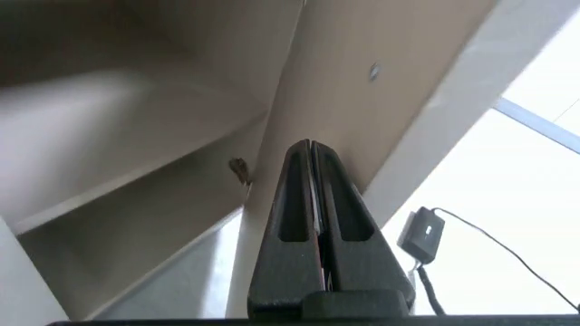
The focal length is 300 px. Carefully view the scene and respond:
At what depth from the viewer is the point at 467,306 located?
86.1 cm

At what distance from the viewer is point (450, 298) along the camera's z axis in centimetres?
86.7
